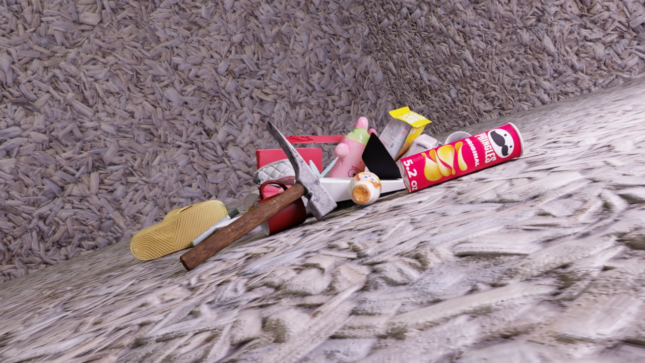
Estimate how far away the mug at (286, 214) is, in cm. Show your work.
Opposite edges: (268, 180), (284, 230)
Real size across the view ≈ 10.5 cm
Size in pixels = √((284 − 268)² + (230 − 180)²) = 52 px
Focal length ≈ 460 px
Depth = focal length × real size ÷ size in pixels = 460 × 10.5 ÷ 52 = 92.9 cm
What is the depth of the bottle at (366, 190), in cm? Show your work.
Opposite edges: (364, 171), (364, 205)
Real size across the view ≈ 6.5 cm
Size in pixels = 205 − 171 = 34 px
Depth = focal length × real size ÷ size in pixels = 460 × 6.5 ÷ 34 = 87.9 cm
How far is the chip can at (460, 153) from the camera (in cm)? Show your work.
Opposite edges: (401, 177), (521, 137)
Real size across the view ≈ 24.0 cm
Size in pixels = √((521 − 401)² + (177 − 137)²) = 126 px
Depth = focal length × real size ÷ size in pixels = 460 × 24.0 ÷ 126 = 87.6 cm
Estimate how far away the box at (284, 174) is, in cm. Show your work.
Opposite edges: (244, 198), (321, 159)
Real size across the view ≈ 29.6 cm
Size in pixels = √((321 − 244)² + (198 − 159)²) = 86 px
Depth = focal length × real size ÷ size in pixels = 460 × 29.6 ÷ 86 = 158.3 cm
